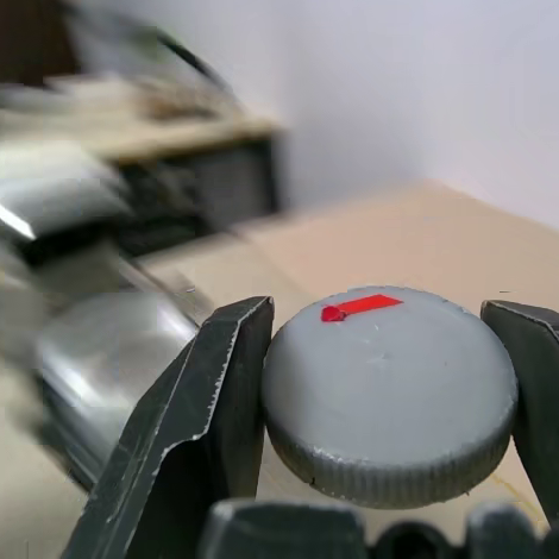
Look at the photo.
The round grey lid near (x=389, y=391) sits 7.9 centimeters from the camera.
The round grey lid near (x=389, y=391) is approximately 4.4 centimeters in width.
